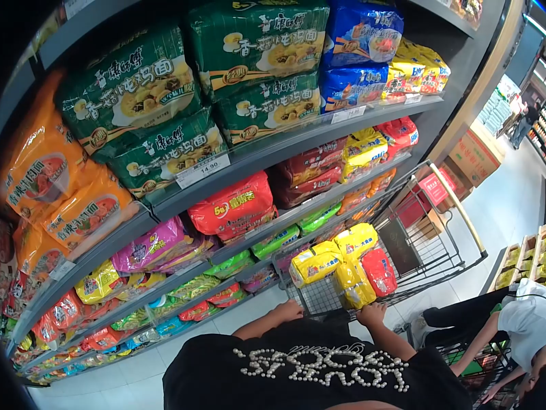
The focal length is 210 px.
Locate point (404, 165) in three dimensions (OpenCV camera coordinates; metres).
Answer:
(0.707, -0.230, 0.970)

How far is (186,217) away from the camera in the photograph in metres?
0.444

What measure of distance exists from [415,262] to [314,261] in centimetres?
50.7

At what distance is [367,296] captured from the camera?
2.628ft

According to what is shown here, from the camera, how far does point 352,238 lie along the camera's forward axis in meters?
0.993

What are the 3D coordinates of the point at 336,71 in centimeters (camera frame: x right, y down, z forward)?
(10.7, -24.6, 31.5)

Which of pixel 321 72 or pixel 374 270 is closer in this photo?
pixel 321 72

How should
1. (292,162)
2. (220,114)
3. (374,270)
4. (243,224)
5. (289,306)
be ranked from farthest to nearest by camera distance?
(374,270) > (289,306) > (243,224) > (292,162) > (220,114)

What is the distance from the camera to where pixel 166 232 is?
0.388 m

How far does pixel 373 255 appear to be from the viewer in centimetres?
95.1

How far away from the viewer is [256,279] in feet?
3.925

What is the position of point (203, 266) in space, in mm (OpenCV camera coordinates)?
(-243, 207, 675)

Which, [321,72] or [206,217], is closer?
[321,72]

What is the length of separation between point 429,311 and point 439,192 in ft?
3.184

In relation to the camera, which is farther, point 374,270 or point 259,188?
point 374,270

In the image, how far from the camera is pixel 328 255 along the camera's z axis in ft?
3.109

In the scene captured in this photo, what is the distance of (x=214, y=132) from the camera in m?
0.314

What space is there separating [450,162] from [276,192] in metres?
1.636

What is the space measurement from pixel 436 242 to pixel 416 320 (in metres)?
1.049

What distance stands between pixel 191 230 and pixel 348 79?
46.8 centimetres

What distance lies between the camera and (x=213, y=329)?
4.350 feet

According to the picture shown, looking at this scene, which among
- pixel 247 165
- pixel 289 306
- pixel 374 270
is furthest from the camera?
pixel 374 270

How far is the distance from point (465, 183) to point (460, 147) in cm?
39.7
